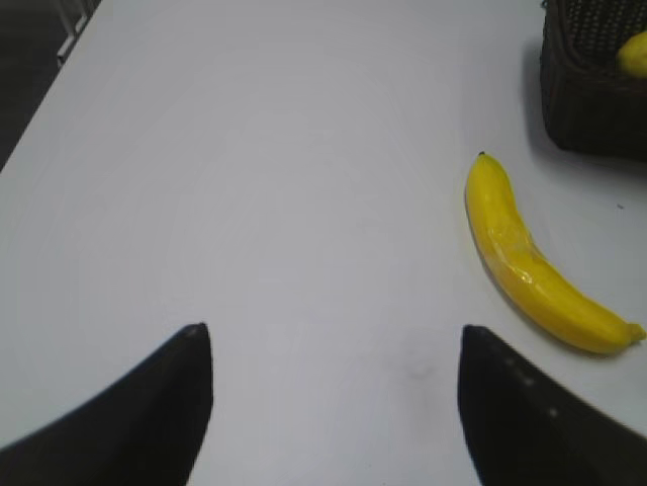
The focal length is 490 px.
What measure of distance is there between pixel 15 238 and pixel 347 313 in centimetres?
28.3

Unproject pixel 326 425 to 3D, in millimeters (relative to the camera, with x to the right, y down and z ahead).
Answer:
(0, 134, 339)

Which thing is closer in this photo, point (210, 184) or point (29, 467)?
point (29, 467)

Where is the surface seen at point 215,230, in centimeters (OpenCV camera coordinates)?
(-9.6, 0.1, 42.8)

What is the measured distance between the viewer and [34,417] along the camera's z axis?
1.089 ft

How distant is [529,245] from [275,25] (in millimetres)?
405

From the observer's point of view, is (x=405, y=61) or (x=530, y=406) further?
(x=405, y=61)

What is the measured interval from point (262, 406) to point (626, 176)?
38.8cm

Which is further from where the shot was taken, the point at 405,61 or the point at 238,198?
the point at 405,61

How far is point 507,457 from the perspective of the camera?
92mm

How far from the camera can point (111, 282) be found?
0.397 meters

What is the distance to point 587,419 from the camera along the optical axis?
0.258 feet

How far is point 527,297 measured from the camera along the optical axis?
1.191 ft

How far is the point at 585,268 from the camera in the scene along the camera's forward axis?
1.347ft

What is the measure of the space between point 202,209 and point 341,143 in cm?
15.0

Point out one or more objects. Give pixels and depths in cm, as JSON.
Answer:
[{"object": "basket", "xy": [591, 101], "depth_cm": 41.3}]

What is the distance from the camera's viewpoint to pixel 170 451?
93mm

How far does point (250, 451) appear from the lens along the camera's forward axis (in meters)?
0.327
